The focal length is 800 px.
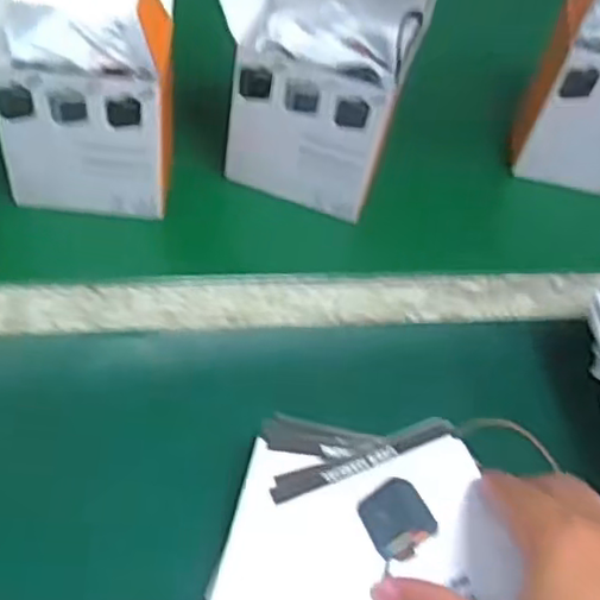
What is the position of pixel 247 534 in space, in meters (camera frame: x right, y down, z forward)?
(-0.024, 0.108, 0.361)

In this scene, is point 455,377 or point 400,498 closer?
point 400,498

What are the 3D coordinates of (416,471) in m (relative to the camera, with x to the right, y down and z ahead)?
(0.057, 0.085, 0.392)

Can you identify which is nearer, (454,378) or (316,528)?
(316,528)

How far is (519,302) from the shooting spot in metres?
0.525

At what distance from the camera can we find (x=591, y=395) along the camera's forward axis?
1.507 feet

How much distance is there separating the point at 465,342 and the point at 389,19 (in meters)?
0.198

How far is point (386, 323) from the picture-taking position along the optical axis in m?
0.502

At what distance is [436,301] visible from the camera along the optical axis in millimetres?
515

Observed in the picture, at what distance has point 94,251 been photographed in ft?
2.138

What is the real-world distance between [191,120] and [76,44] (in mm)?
169

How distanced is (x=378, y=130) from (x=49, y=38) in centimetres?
19.8

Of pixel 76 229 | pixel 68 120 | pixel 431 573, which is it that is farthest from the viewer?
pixel 76 229

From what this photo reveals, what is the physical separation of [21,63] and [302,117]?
0.166 m

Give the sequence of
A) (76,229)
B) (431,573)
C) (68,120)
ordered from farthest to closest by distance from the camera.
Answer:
1. (76,229)
2. (68,120)
3. (431,573)

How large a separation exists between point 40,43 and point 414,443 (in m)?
0.304

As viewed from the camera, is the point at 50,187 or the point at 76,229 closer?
the point at 50,187

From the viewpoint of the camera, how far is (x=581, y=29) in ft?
1.721

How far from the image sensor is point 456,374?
0.477 meters

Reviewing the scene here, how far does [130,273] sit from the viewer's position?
26.16 inches

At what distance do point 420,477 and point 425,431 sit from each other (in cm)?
2.6

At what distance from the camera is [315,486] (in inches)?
14.91

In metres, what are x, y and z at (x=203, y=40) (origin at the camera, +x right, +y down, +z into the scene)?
(-0.073, -0.194, 0.615)
